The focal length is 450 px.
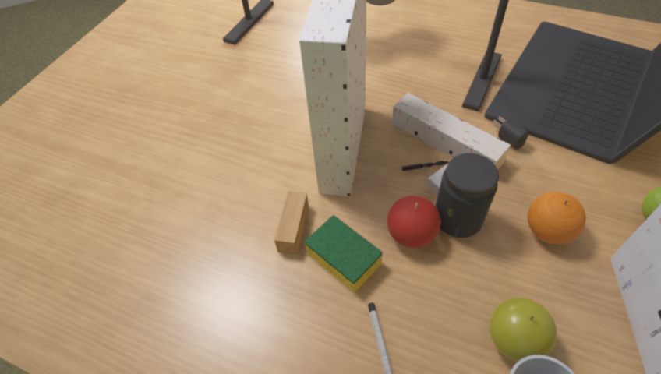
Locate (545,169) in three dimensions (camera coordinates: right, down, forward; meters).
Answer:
(0.336, -0.027, 0.711)

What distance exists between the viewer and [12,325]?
0.60 m

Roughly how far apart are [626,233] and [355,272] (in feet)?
1.27

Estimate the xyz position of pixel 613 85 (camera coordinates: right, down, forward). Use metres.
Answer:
(0.496, -0.178, 0.797)

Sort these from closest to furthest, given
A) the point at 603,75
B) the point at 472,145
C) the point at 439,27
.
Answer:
the point at 472,145 → the point at 603,75 → the point at 439,27

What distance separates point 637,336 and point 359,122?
0.47 meters

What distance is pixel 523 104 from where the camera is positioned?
0.78 meters

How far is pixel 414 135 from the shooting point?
76.5cm

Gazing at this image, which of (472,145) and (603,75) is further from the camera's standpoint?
(603,75)

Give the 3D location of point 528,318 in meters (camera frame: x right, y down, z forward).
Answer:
(0.220, 0.146, 0.506)

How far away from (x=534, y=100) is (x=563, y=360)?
43.7 centimetres

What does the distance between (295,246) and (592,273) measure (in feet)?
1.31

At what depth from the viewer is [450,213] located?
605 mm

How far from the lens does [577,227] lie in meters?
0.59

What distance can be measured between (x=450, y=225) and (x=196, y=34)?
0.69 metres

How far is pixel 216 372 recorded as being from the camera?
554mm

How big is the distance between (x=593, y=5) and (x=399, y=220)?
7.001 ft

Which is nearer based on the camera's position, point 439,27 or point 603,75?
point 603,75

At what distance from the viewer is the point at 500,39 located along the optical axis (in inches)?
35.84

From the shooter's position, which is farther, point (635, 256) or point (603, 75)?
point (603, 75)

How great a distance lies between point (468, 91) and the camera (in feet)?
2.65

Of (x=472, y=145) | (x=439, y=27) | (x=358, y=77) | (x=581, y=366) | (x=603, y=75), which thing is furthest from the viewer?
(x=439, y=27)

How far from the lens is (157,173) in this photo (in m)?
0.75
